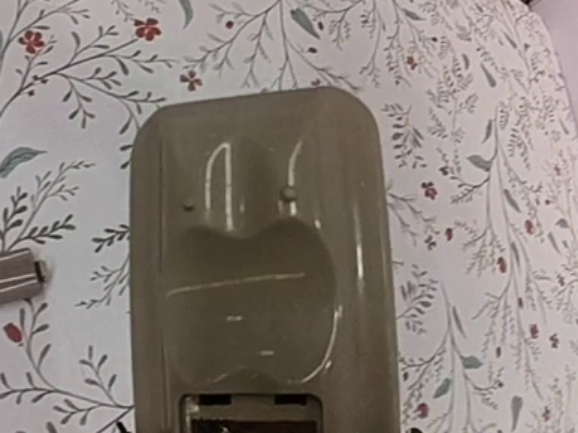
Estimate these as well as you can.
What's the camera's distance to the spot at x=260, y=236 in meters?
0.09 m
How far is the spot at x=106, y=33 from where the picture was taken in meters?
0.29 m
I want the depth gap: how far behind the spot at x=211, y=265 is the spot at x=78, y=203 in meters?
0.17 m
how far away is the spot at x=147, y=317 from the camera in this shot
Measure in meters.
0.09 m
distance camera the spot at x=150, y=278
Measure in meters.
0.09 m
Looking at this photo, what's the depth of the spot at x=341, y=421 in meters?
0.08 m
